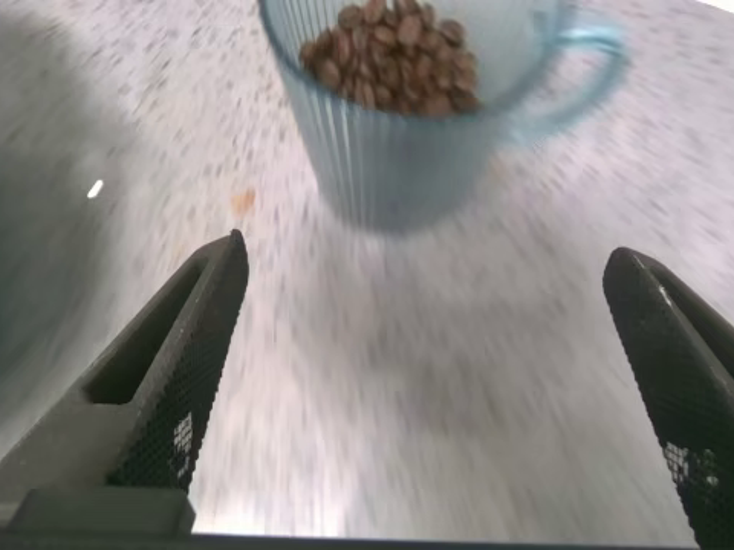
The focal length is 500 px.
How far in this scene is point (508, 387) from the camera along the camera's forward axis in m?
0.213

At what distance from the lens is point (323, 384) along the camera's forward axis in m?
0.212

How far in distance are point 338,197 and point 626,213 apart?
141 millimetres

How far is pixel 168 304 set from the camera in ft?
0.317

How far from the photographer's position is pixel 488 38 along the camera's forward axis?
0.587ft

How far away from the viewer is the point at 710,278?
228mm

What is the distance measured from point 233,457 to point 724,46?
0.327m

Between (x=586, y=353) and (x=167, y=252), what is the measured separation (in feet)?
0.634

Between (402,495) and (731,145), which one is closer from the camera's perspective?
(402,495)

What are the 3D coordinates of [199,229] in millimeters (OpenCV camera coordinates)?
(-76, -20, 229)

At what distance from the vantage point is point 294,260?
22.6 centimetres

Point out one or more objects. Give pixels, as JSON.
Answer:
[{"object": "cup", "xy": [410, 113]}]

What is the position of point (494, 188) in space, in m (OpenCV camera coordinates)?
(0.062, -0.042, 0.238)

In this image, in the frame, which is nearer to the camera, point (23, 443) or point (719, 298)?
point (23, 443)

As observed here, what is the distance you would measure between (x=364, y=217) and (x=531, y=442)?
119 millimetres

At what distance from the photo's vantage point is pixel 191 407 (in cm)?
9.0

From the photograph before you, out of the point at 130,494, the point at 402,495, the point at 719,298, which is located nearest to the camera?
the point at 130,494

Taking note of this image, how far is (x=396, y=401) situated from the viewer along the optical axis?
211 mm
